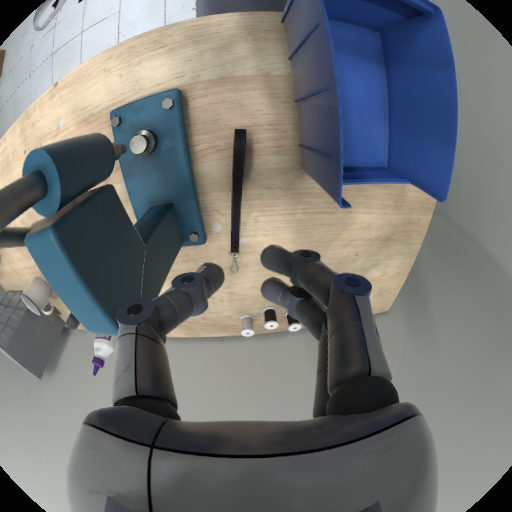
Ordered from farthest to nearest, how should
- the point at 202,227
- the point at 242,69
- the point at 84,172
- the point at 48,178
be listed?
the point at 202,227
the point at 242,69
the point at 84,172
the point at 48,178

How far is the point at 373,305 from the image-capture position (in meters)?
0.454

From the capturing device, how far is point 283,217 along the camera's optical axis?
0.290 m

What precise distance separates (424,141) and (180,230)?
340 millimetres

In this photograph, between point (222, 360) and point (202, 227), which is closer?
point (202, 227)

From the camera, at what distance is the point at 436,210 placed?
3.484 ft

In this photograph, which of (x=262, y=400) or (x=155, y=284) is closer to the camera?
(x=155, y=284)

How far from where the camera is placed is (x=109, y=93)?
150 millimetres

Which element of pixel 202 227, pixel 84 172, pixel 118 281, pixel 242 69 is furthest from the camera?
pixel 202 227

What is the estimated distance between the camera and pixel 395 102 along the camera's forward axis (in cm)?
16.4

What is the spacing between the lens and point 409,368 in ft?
1.120

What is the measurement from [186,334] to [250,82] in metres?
0.530

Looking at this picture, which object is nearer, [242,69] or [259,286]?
[242,69]

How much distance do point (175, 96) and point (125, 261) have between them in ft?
0.612

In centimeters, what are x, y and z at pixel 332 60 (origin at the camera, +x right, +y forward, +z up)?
(5.1, 8.0, 13.1)

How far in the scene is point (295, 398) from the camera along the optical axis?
346mm

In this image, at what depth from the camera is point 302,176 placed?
9.98 inches

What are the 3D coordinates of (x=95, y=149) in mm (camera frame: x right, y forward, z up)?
(-103, 86, 69)

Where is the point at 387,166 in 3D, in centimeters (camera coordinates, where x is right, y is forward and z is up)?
(20.0, 23.6, 13.6)

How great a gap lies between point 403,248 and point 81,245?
489 millimetres

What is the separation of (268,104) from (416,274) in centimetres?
77.5

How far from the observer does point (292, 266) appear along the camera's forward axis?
10.5 cm

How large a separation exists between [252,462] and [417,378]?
571 millimetres
